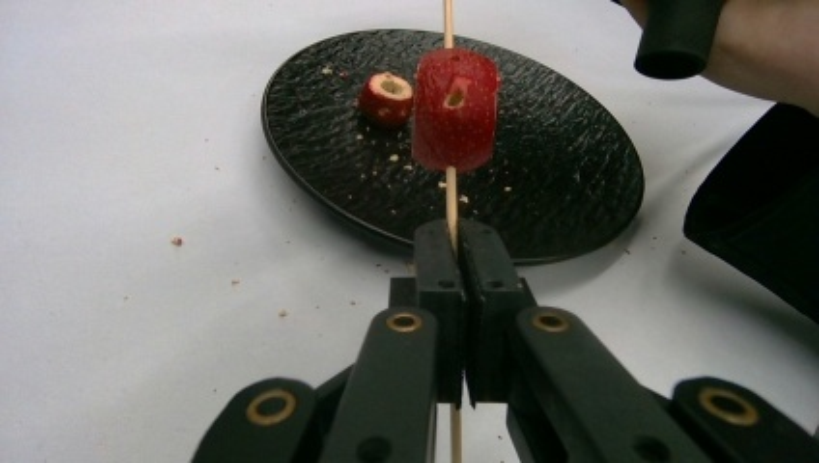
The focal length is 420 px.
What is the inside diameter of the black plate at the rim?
About 19 cm

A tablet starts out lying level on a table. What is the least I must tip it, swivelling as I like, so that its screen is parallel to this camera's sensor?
About 43 degrees

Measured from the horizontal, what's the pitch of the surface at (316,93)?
About 19 degrees

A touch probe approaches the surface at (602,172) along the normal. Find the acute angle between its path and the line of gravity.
About 17 degrees

